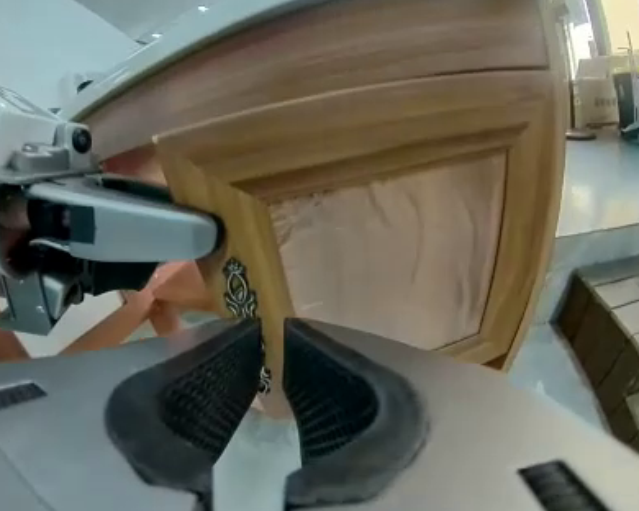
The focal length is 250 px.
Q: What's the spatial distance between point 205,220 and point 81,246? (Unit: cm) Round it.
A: Point 81,246 lies at a distance from point 205,220 of about 6cm.
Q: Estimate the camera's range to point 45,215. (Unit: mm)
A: Looking through the camera, point 45,215 is about 78mm away.
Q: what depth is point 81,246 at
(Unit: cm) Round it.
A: Measured from the camera, point 81,246 is 9cm away.
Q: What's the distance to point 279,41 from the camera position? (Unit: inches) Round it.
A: From the viewpoint of this photo, point 279,41 is 6in away.
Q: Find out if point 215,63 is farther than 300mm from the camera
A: No
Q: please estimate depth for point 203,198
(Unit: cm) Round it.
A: Point 203,198 is at a depth of 12cm.
